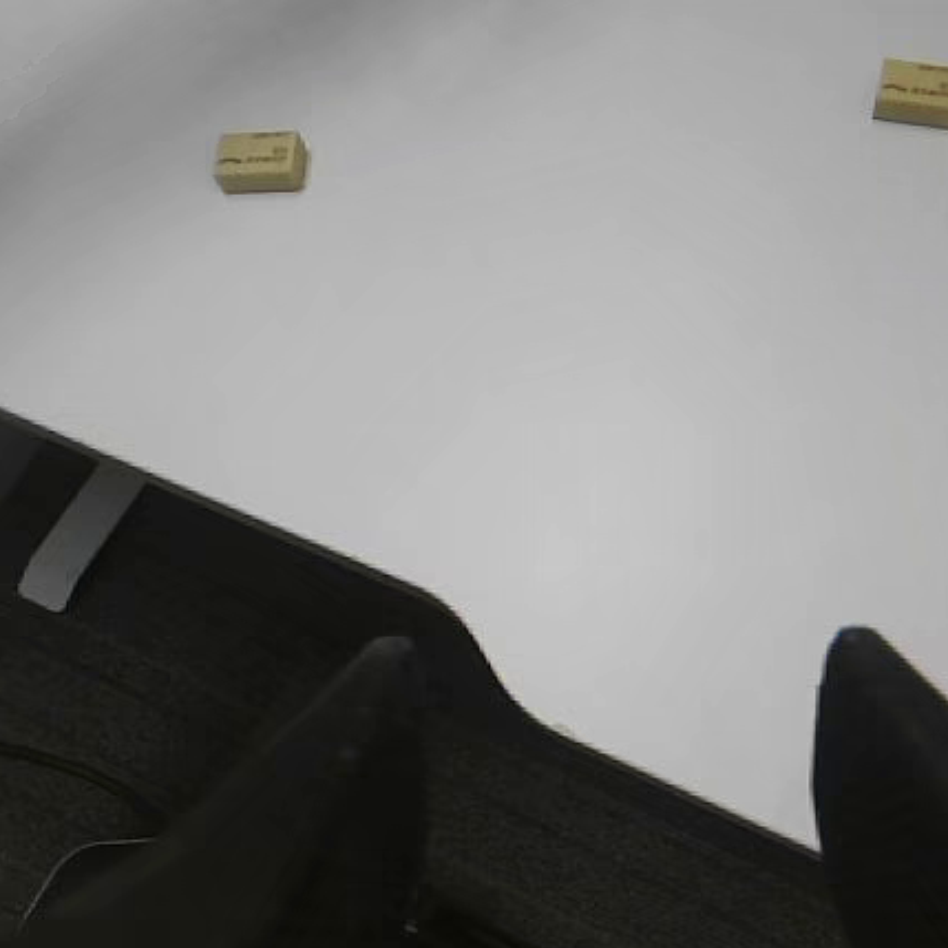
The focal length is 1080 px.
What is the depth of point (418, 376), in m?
0.390
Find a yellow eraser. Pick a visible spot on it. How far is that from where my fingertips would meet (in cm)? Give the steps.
Where the fingertips would meet: pixel (623, 716), depth ≈ 12.1 cm
Yellow eraser: pixel (922, 93), depth ≈ 41.7 cm
Forward = object depth - fingertip depth = 41.7 - 12.1 = 29.6 cm
Right of the fingertips ≈ 11.2 cm
Down from the fingertips ≈ -17.7 cm
Straight-line distance = √(forward² + right² + down²) = √(29.6² + 11.2² + (-17.7)²) = 36.3 cm
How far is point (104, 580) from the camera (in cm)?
110.2
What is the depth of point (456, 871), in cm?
96.3
